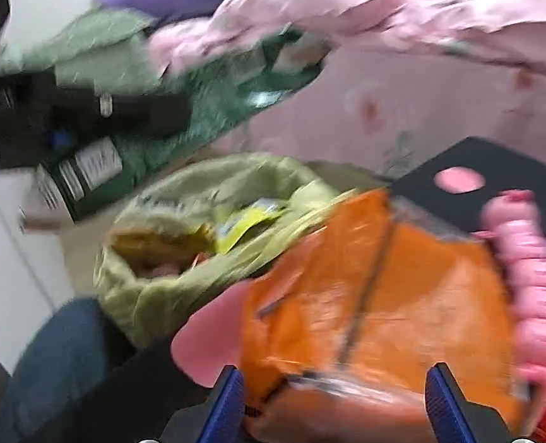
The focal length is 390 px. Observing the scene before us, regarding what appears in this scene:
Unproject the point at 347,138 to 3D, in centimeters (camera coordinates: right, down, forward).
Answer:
(15.1, -17.6, 79.7)

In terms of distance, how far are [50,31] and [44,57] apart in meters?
0.43

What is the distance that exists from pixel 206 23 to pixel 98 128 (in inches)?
63.79

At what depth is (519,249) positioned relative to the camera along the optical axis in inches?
8.11

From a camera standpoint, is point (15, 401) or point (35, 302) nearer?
point (15, 401)

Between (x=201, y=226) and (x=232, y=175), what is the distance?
0.235 feet

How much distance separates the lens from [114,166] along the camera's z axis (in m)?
0.15

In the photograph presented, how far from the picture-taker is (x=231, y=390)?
3.95 inches

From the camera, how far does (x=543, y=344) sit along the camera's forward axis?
0.15 meters

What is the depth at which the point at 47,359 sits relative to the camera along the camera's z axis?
0.28 m

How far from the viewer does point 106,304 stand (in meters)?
0.30

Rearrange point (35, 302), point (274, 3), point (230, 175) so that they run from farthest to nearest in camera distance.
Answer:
1. point (274, 3)
2. point (35, 302)
3. point (230, 175)

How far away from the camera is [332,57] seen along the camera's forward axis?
734 millimetres

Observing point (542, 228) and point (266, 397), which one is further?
point (542, 228)

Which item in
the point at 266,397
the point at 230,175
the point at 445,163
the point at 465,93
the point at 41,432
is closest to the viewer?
the point at 266,397

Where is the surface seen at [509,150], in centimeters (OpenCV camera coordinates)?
(25.0, -8.5, 36.3)

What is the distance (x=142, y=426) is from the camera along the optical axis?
0.16 meters

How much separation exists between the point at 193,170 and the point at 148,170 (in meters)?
0.28

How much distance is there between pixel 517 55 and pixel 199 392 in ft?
1.78

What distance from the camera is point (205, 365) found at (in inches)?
7.38

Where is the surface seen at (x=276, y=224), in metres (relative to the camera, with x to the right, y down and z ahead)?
(0.002, 0.003, 0.300)

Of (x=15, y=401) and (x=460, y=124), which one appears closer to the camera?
(x=15, y=401)

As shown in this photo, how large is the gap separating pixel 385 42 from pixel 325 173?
1.207 ft
